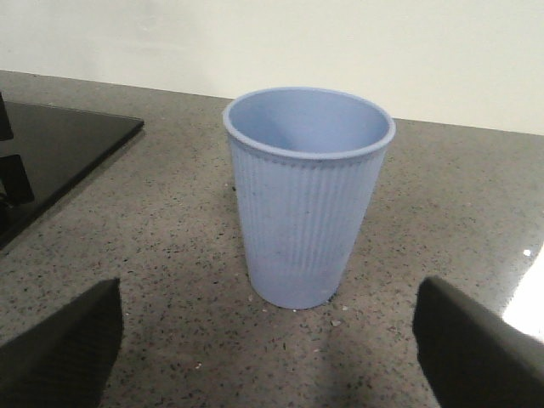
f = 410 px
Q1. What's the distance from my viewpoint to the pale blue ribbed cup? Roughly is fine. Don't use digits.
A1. Nine inches.

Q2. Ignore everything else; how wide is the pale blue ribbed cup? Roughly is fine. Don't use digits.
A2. Three inches.

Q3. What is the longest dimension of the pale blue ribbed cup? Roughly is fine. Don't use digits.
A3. Five inches.

